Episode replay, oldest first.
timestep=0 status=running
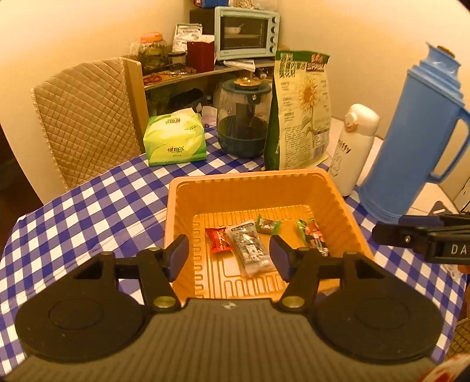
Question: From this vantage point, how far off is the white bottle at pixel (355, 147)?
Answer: 336 mm

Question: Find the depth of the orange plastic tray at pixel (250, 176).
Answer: 354 mm

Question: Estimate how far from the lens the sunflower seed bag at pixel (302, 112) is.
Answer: 406 mm

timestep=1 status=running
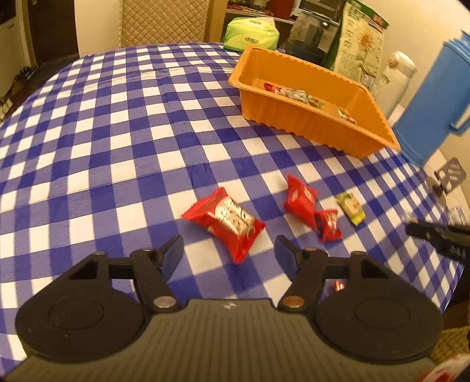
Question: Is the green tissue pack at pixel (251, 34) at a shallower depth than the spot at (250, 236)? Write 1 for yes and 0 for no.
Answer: 0

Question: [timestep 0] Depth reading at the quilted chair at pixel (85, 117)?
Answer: 758 mm

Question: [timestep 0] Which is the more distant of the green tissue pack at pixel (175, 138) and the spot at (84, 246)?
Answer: The green tissue pack at pixel (175, 138)

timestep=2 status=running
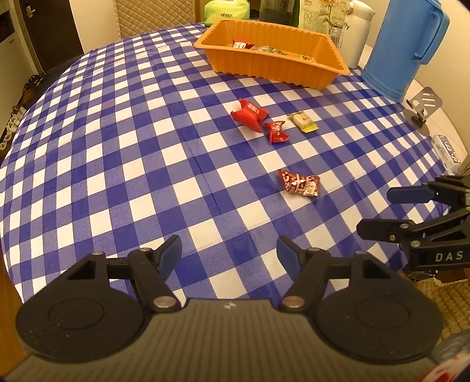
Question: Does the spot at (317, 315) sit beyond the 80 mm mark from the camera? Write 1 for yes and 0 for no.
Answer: 0

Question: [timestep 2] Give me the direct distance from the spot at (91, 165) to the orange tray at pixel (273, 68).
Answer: 330 mm

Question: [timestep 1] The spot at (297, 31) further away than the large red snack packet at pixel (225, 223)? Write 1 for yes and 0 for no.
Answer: 1

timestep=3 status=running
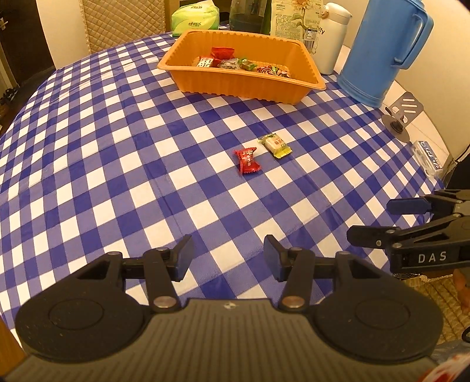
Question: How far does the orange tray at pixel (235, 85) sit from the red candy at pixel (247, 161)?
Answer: 150 mm

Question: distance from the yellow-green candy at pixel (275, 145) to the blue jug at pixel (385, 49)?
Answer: 333 mm

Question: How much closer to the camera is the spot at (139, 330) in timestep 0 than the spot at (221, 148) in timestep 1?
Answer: 220 mm

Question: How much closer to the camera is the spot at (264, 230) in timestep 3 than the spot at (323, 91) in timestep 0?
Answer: 187 mm

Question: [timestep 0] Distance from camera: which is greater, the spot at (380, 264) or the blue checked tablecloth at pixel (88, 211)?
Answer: The blue checked tablecloth at pixel (88, 211)

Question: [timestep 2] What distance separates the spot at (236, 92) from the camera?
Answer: 338 mm

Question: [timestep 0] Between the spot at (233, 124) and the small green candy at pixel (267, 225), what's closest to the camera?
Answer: The small green candy at pixel (267, 225)

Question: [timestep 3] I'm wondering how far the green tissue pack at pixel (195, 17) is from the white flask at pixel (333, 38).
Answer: 365 mm

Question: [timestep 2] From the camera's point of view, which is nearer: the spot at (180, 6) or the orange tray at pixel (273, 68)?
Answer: The orange tray at pixel (273, 68)

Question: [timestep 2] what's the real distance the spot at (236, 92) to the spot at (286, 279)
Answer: 287 mm

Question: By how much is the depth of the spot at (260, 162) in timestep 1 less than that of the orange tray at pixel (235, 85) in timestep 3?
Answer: 69 mm

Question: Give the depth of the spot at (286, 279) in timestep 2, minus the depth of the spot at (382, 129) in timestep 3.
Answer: -175 mm

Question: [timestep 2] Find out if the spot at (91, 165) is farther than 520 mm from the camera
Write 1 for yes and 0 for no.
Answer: 0

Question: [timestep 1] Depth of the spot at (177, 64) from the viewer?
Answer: 398 mm

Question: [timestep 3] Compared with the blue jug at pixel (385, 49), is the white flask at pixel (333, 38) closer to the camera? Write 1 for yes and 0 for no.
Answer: 0

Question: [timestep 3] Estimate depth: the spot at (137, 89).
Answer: 362 mm

